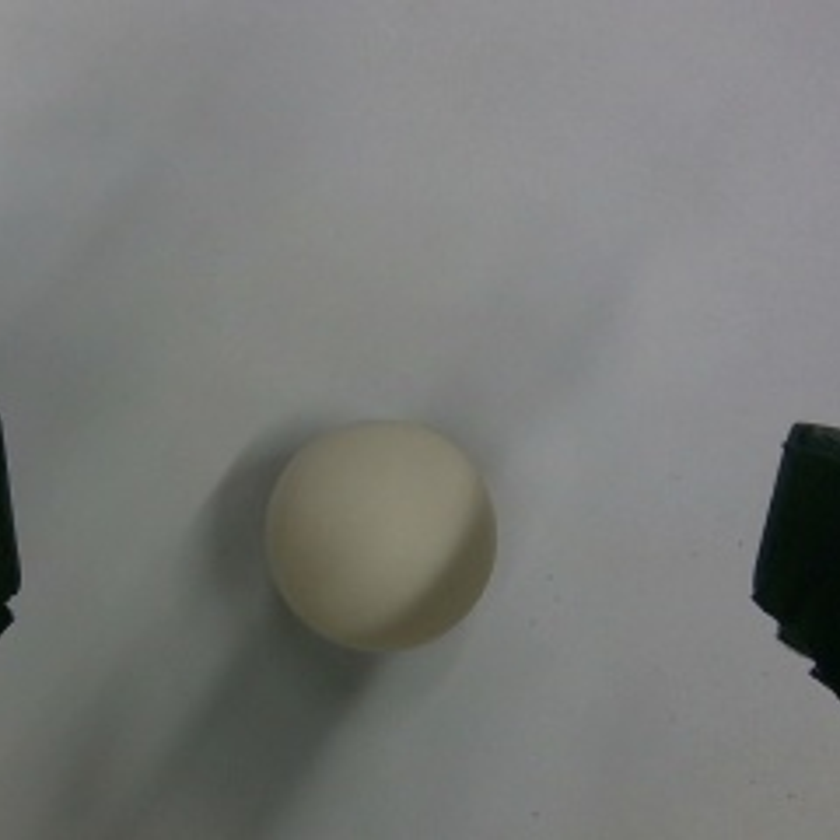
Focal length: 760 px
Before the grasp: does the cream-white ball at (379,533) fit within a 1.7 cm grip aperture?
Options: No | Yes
No
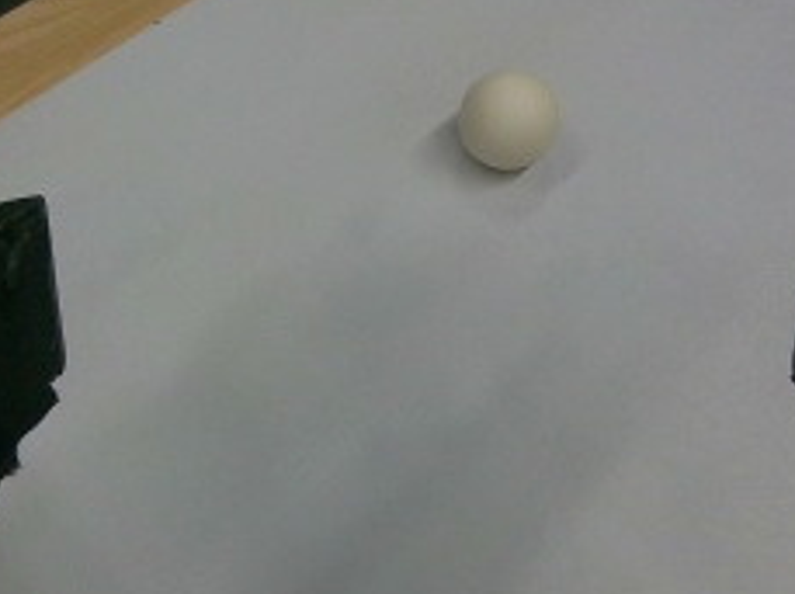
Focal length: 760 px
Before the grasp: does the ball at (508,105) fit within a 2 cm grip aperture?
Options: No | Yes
No
